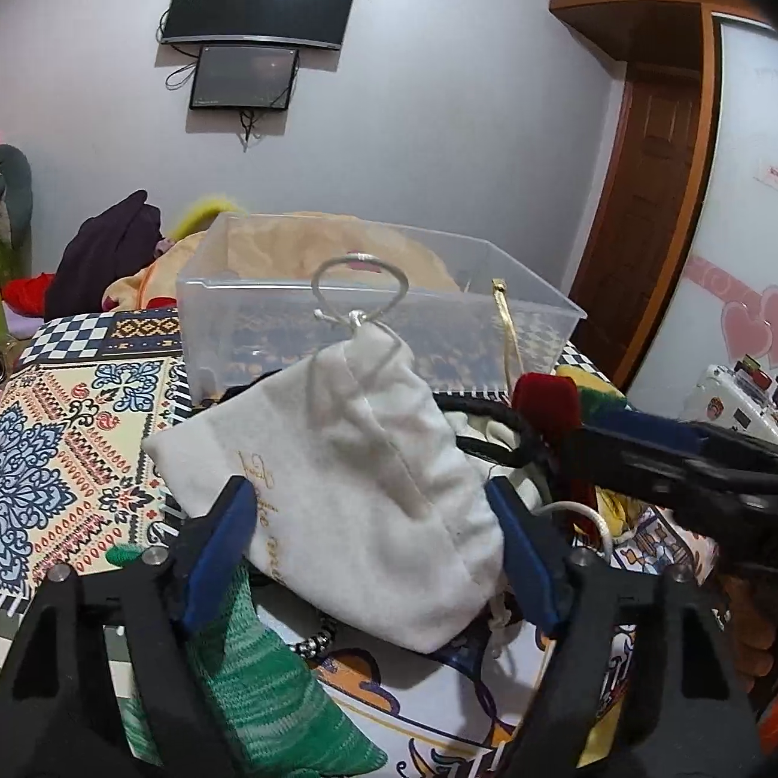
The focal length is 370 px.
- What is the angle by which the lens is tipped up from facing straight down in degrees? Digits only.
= 54
